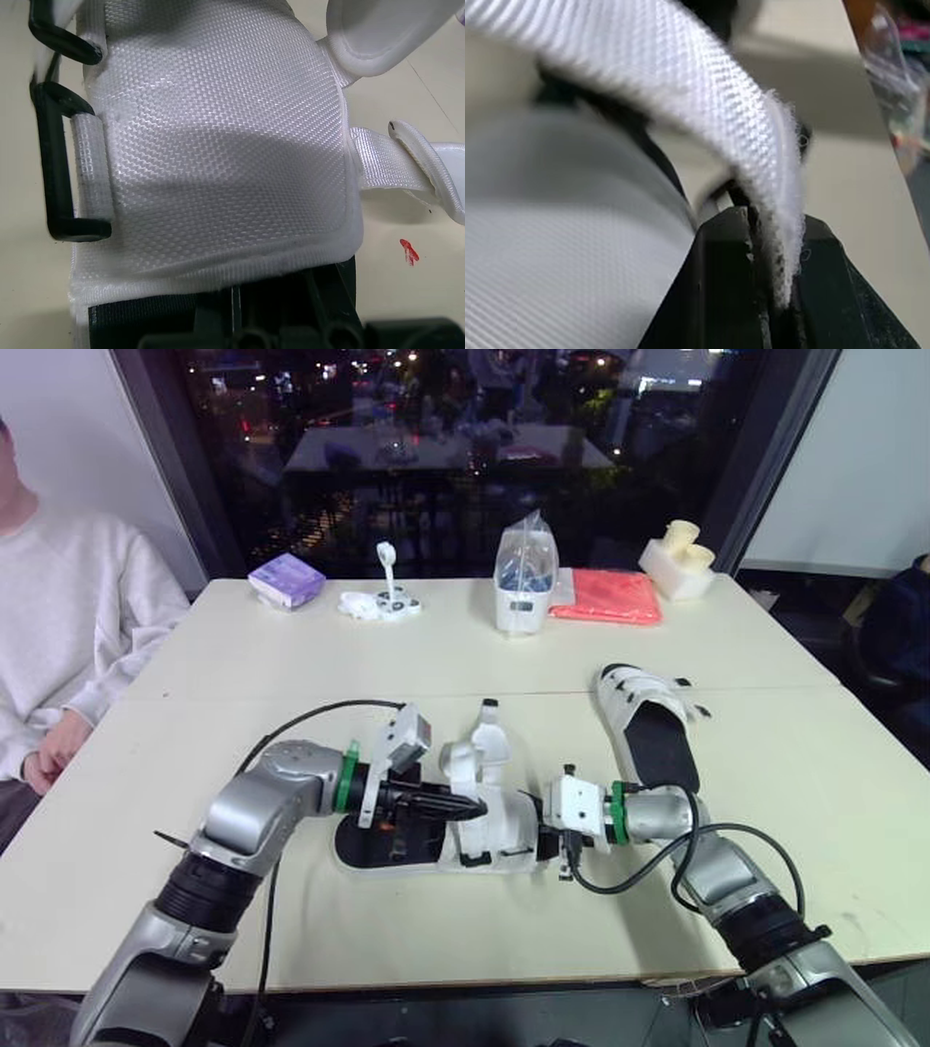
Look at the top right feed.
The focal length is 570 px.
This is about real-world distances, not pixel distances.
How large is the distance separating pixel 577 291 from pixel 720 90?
0.05 metres

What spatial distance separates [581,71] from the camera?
0.186 feet

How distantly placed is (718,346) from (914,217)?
0.20 metres

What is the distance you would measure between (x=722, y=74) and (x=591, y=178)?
6.9 centimetres

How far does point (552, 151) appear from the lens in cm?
12.9

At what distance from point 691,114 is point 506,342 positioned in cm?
4.7

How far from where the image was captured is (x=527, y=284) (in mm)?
94

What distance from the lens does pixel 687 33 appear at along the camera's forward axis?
0.06m

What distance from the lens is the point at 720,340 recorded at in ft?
0.20

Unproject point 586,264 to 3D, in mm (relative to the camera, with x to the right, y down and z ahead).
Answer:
(-20, 16, 102)

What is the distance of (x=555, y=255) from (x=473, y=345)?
23mm

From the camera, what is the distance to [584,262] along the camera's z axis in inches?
4.03

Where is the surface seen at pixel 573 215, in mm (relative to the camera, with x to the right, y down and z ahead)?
(-25, 8, 114)

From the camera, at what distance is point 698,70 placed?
62mm

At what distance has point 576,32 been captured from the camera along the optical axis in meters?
0.06

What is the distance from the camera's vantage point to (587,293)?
0.10 metres

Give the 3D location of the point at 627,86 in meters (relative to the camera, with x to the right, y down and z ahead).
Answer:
(-0.007, -0.009, 0.058)
